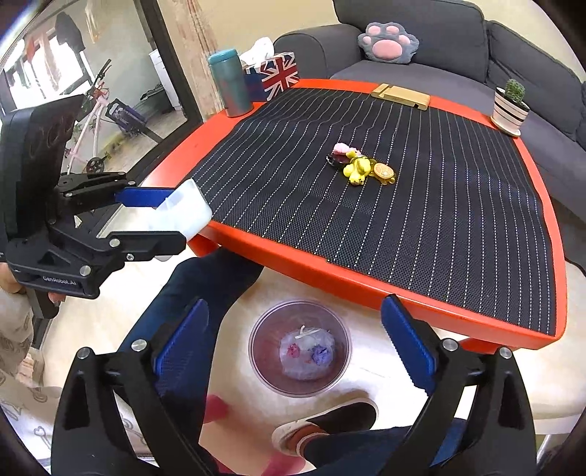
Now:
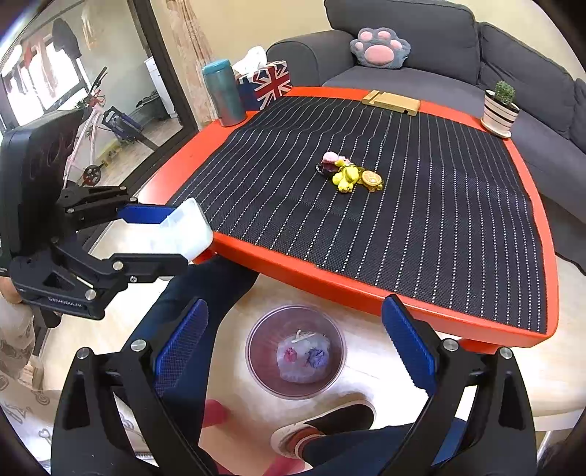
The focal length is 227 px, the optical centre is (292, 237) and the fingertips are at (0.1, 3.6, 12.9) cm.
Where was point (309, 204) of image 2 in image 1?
[319, 195]
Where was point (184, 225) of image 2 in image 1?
[182, 206]
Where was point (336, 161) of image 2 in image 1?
[347, 152]
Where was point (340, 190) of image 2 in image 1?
[352, 183]
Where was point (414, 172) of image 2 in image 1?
[426, 166]
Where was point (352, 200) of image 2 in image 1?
[364, 193]
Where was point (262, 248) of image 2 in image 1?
[269, 240]
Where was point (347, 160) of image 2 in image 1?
[358, 152]
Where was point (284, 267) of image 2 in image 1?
[291, 260]
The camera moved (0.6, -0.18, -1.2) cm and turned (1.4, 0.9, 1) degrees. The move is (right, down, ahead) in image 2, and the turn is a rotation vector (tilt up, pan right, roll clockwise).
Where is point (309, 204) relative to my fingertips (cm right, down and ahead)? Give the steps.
In image 1: (319, 195)
Lens distortion: small
Corrected for the turn = (319, 195) rotated by (-1.4, -0.9, -1) degrees = (315, 200)
Parallax in x = 315 - 309 = 6 px, too small to triangulate
Estimated depth: about 27.5 cm
Right of the camera = (x - centre x) * depth / focal length = (309 - 292) * 27.5 / 227 = 2.1 cm
Down from the camera = (y - centre y) * depth / focal length = (204 - 237) * 27.5 / 227 = -4.0 cm
From the fingertips = (right, down, depth) - fingertips = (2.1, -4.0, 27.5) - (0.1, 3.6, 12.9) = (2.0, -7.6, 14.6) cm
Would the fingertips close on that exact spot? no
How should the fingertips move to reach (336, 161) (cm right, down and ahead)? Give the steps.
In image 1: (347, 152)
Lens distortion: small
Corrected for the turn = (347, 152) rotated by (-1.4, -0.9, -1) degrees = (341, 158)
Parallax in x = 341 - 336 = 5 px, too small to triangulate
Estimated depth: about 28.1 cm
Right of the camera: about 5.7 cm
Down from the camera: about -10.0 cm
From the fingertips = (right, down, depth) - fingertips = (5.7, -10.0, 28.1) - (0.1, 3.6, 12.9) = (5.6, -13.6, 15.2) cm
Would the fingertips close on that exact spot? no
